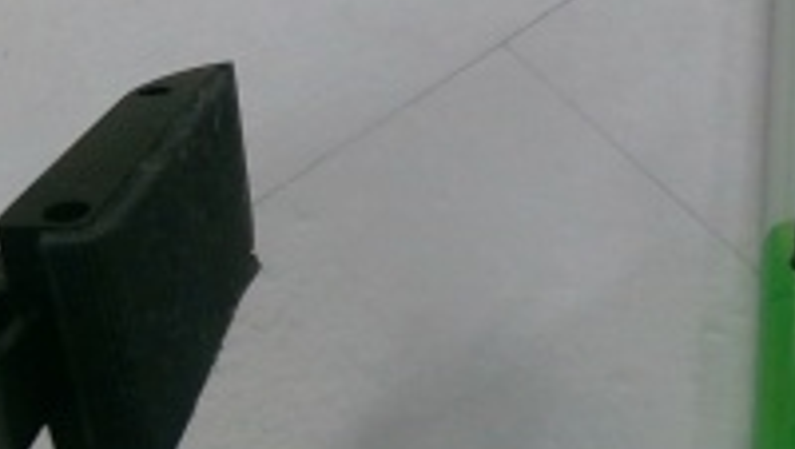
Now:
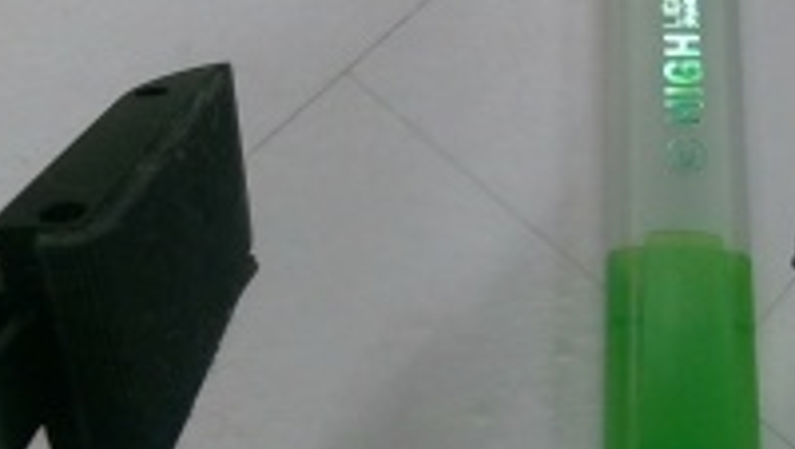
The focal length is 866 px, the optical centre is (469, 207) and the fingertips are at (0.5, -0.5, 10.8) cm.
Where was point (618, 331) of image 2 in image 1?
[775, 312]
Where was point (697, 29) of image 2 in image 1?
out of view
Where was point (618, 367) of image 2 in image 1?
[777, 342]
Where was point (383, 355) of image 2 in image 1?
[521, 312]
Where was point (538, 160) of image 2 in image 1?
[694, 143]
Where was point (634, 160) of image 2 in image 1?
out of view
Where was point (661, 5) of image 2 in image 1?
out of view
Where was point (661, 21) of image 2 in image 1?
out of view
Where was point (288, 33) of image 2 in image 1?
[442, 7]
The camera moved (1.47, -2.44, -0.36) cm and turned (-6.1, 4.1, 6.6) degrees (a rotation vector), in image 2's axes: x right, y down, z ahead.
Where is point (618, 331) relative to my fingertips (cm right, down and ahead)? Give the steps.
Same point in image 1: (775, 312)
Lens distortion: small
Without the rotation = (775, 312) rotated by (6.1, -4.1, -6.6) degrees = (710, 187)
Parallax in y = 187 - 331 = -144 px
Pixels from centre = 187 - 207 = -20 px
Depth = (focal length * move down - pixels from centre * move ahead) / parallax = (866 * (-2.44) - (-20) * (-0.36)) / (-144) = (-2113.04 - 7.2) / (-144) = -2120.24 / (-144) = 14.7 cm
Right of the camera = (x - centre x) * depth / focal length = (618 - 469) * 14.7 / 866 = 2.5 cm
Down from the camera = (y - centre y) * depth / focal length = (331 - 207) * 14.7 / 866 = 2.1 cm
From the fingertips = (right, down, depth) - fingertips = (2.5, 2.1, 14.7) - (0.5, -0.5, 10.8) = (2.0, 2.6, 3.9) cm
Is that point where the fingertips would close? no
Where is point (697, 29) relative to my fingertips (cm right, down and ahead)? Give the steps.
Same point in image 1: out of view, so can't triangulate
Depth ≈ 16.2 cm
Right of the camera = (x - centre x) * depth / focal length = (697 - 469) * 16.2 / 866 = 4.3 cm
Down from the camera = (y - centre y) * depth / focal length = (29 - 207) * 16.2 / 866 = -3.3 cm
From the fingertips = (right, down, depth) - fingertips = (4.3, -3.3, 16.2) - (0.5, -0.5, 10.8) = (3.8, -2.8, 5.4) cm
Is that point where the fingertips would close? no
